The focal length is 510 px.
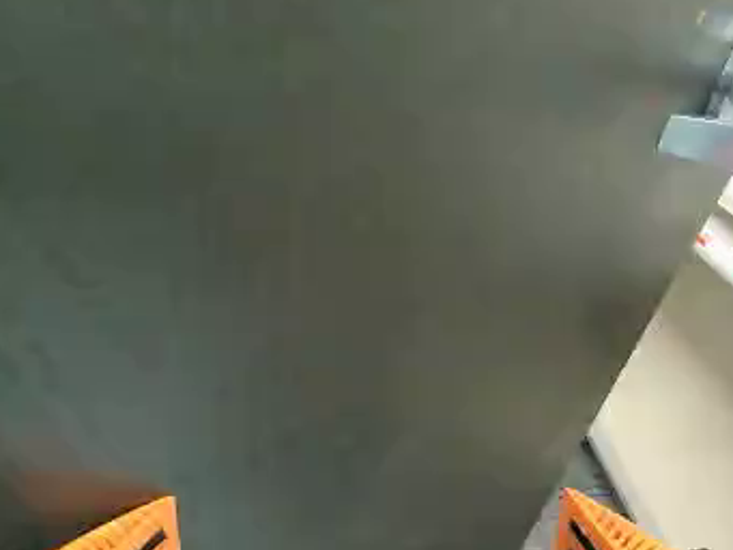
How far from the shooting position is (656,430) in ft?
3.844

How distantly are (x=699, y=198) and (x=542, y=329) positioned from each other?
0.159 m

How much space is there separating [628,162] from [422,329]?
13.4 cm

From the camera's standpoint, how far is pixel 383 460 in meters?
0.264

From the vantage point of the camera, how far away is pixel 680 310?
3.913ft

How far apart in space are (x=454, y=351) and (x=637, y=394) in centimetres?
121.9

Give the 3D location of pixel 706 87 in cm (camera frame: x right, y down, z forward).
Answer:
(16.6, -8.9, 28.1)

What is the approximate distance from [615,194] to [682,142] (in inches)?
1.45

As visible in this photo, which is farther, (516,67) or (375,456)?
(375,456)

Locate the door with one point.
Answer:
(207, 218)

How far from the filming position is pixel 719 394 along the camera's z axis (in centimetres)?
103.3

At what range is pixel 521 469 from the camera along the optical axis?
0.440m

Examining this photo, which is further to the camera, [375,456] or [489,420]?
[489,420]

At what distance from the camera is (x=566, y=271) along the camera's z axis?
11.24 inches

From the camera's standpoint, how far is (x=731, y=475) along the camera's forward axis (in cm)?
95.7

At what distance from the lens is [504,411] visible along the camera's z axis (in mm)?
335

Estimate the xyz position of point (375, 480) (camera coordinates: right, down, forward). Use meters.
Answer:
(0.005, 0.114, 0.269)
